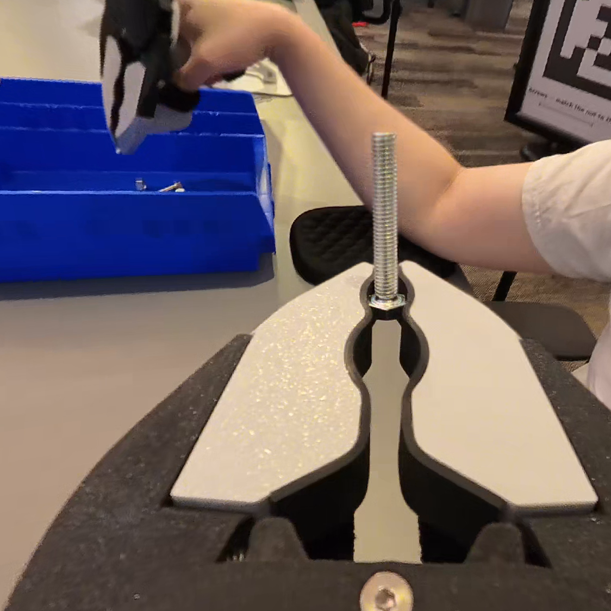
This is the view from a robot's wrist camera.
Where along the depth axis is the surface at (x=428, y=339), counting from the camera? 9.2 cm
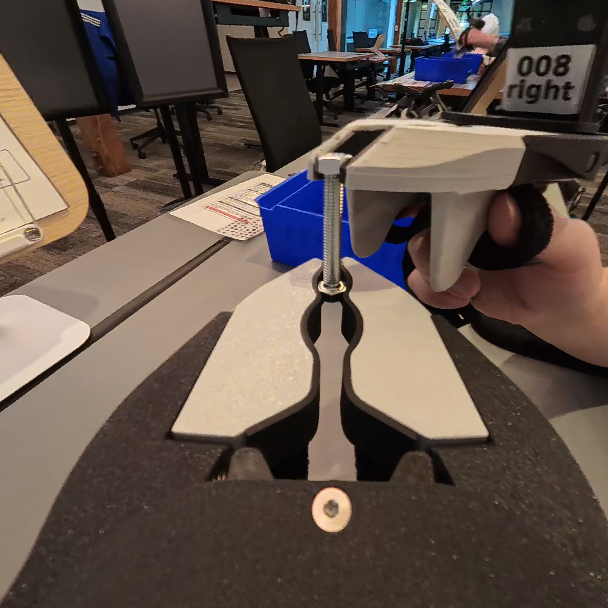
Where along the depth axis is the surface at (x=539, y=457), counting from the camera? 5.9 cm
